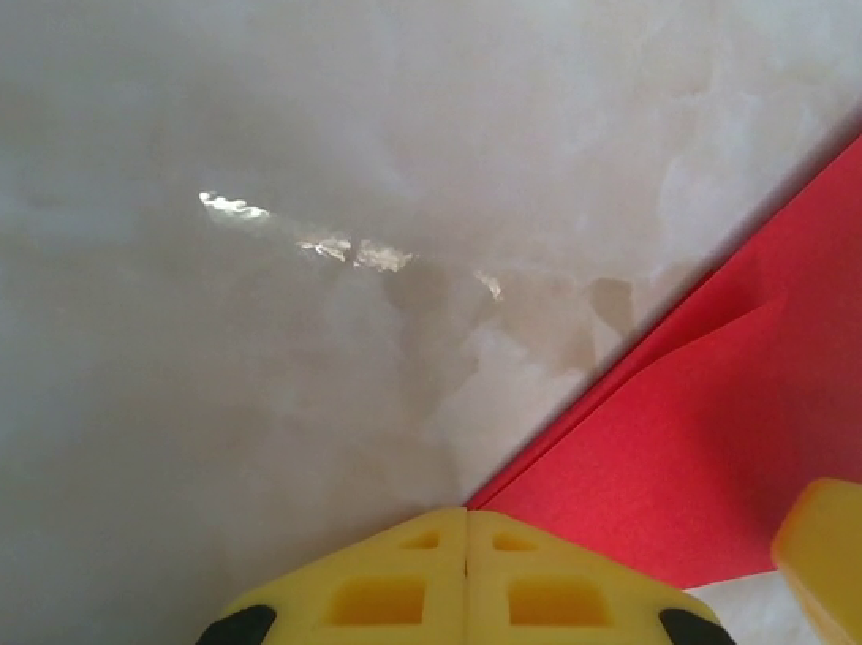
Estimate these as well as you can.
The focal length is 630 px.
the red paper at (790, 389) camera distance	133 millimetres
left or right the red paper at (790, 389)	Right
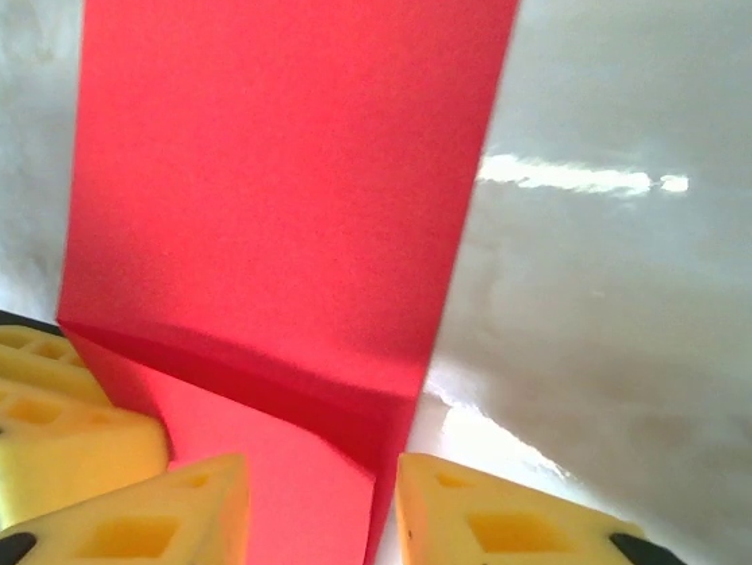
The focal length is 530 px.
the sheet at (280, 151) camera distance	117 millimetres
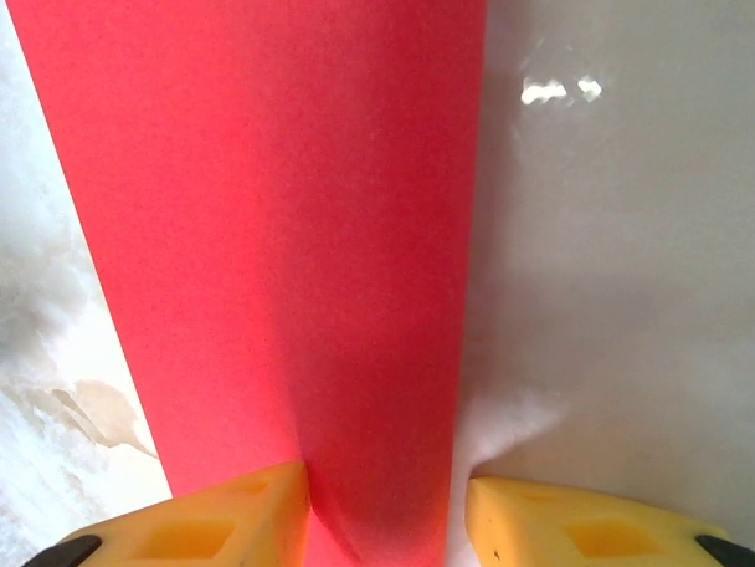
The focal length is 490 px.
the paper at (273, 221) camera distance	71 millimetres
